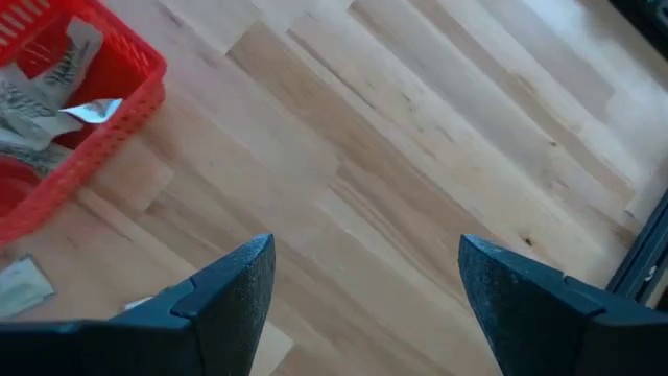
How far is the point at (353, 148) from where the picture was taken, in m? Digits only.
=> 0.264
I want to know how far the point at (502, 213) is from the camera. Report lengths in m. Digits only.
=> 0.287
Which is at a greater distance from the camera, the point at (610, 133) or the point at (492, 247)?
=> point at (610, 133)
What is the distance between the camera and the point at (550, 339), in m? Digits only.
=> 0.067
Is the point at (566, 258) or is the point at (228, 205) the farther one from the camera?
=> point at (566, 258)
